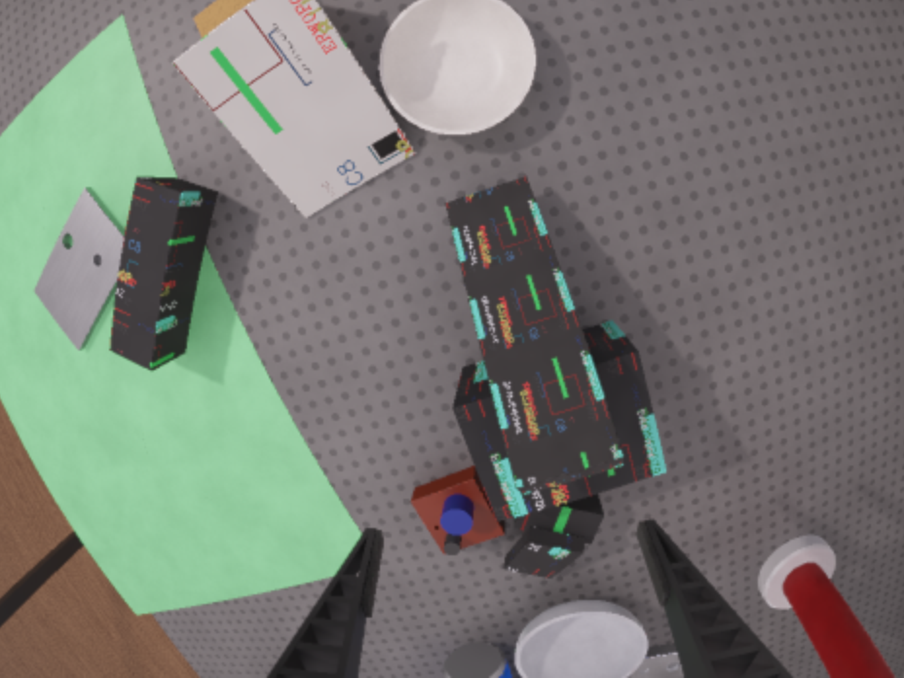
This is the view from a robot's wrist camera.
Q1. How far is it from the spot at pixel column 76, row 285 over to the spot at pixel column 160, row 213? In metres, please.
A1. 0.171

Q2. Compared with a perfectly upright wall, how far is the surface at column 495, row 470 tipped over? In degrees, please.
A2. 90

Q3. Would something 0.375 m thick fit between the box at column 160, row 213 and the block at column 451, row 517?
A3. no

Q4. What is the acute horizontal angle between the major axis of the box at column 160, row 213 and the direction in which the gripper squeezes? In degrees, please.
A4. 70

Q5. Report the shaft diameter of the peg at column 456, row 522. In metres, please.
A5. 0.026

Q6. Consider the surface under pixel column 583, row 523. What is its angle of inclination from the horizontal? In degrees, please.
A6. 1

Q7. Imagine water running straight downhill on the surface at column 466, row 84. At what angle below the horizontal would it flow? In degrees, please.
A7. 0

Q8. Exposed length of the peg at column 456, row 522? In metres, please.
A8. 0.023

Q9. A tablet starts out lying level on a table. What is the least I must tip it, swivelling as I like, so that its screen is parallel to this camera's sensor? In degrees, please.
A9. 16

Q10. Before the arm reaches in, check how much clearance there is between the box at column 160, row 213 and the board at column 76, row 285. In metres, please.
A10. 0.021

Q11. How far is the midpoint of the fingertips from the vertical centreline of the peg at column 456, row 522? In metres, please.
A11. 0.158

